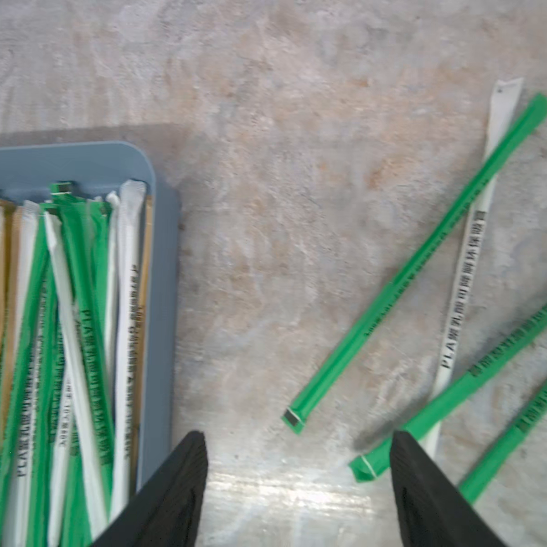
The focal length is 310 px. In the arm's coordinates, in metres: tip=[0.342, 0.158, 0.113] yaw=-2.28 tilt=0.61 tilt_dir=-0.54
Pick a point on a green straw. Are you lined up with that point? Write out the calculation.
Green straw: pixel (297, 413)
Going straight down, the gripper lands at: (324, 385)
Gap right in the picture ≈ -0.017 m
Gap up in the picture ≈ -0.017 m
Picture right, in the arm's axes = (cos(yaw), sin(yaw)) = (cos(-2.28), sin(-2.28)) = (-0.651, -0.759)
Picture up, in the arm's axes = (-sin(yaw), cos(yaw)) = (0.759, -0.651)
Move = gap right × picture right + gap up × picture up = -0.017 × (-0.651, -0.759) + (-0.017) × (0.759, -0.651) = (-0.002, 0.024) m
Target = tip + move = (0.342, 0.158) + (-0.002, 0.024) = (0.340, 0.182) m
Distance to move = √((-0.002)² + 0.024²) = 0.024 m
Lined up (within 0.02 m)? 0.024 ≥ 0.02, so no
